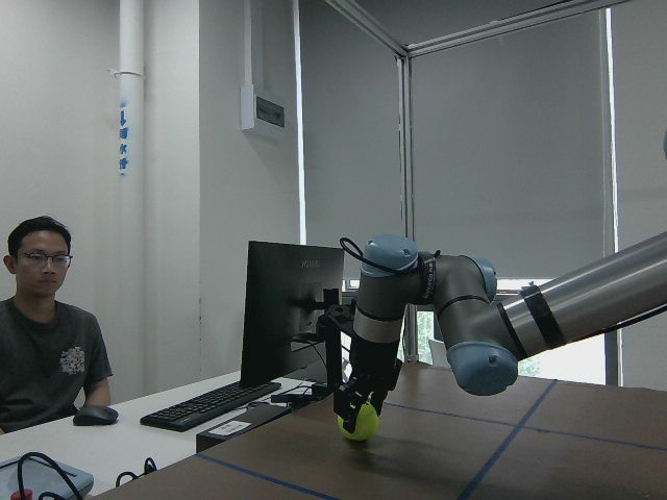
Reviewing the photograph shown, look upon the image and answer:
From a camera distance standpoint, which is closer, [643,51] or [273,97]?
[643,51]

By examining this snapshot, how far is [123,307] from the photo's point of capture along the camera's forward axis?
244.7 cm

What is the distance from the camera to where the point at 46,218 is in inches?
64.79

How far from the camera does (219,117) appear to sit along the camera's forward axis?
99.54 inches

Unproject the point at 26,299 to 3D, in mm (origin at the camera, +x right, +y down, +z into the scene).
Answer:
(-994, 153, 1563)

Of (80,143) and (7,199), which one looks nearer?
(7,199)

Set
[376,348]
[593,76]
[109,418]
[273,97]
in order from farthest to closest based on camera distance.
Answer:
[273,97] > [593,76] > [109,418] > [376,348]

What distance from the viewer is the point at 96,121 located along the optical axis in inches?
99.34

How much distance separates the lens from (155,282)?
98.55 inches

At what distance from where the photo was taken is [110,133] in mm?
2588

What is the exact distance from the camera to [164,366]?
8.079ft

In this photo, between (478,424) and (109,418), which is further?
(109,418)

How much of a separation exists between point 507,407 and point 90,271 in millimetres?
2196

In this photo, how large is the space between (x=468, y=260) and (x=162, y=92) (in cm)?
231.2

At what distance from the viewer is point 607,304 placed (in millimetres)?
518

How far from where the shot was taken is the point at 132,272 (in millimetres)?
2469

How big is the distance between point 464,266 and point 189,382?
2050 mm

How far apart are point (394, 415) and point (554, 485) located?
348mm

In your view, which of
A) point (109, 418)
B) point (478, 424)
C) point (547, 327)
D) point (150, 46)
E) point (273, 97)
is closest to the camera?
point (547, 327)

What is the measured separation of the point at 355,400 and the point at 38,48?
8.007 ft

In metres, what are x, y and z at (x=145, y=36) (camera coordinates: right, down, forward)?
(-1.005, -1.152, 2.581)

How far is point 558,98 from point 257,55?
5.326ft

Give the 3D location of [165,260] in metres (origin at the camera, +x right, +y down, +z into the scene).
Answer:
(-0.860, 0.045, 2.475)
